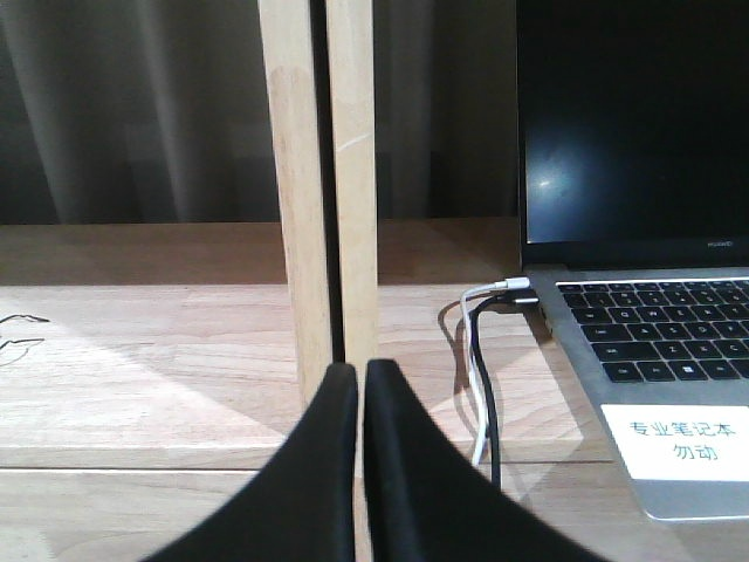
[request] The small white sticker — how much sideways and how much up or down to line up? In centimetres, please. Format: JSON Positive means right and up.
[reply] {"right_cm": 16.0, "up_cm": -13.0}
[request] Tell me the along-axis distance from the gripper's tips to the small white sticker. In centimetres, please. Format: JSON
[reply] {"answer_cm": 14.5}
